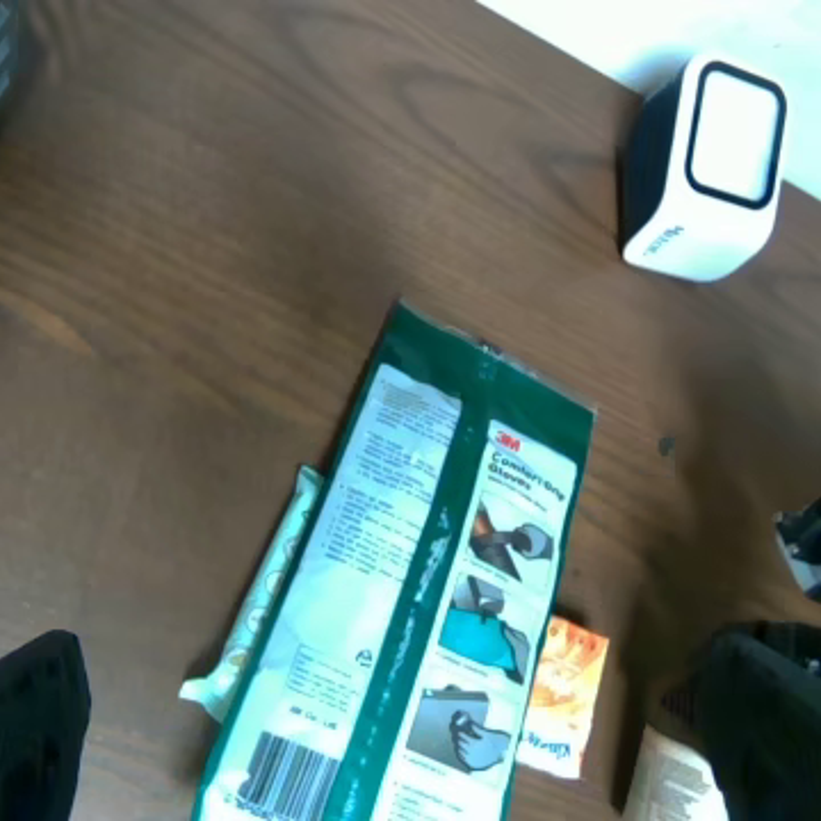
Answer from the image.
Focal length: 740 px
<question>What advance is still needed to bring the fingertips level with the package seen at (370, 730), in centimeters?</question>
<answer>16</answer>
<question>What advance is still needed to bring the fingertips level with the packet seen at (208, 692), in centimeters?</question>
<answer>18</answer>
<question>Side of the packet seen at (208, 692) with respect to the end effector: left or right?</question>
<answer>left</answer>
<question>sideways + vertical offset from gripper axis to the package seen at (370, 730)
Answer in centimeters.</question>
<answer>1 left, then 20 down</answer>
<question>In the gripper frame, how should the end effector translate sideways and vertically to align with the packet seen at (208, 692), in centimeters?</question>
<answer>8 left, then 20 down</answer>
